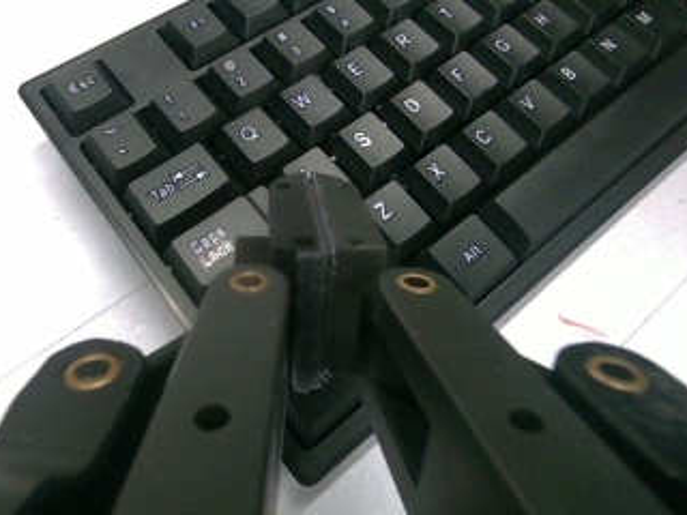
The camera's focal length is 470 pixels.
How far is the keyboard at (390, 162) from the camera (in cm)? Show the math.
Physical span ≈ 16.6 cm
Opposite edges: (67, 162), (668, 162)
Apparent span = 668 - 67 = 601 px
Distance from the camera = focal length · physical span / apparent span = 470 · 16.6 / 601 = 13.0 cm
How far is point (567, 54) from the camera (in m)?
0.137
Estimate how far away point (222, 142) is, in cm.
12.2
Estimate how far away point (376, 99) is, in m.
0.131
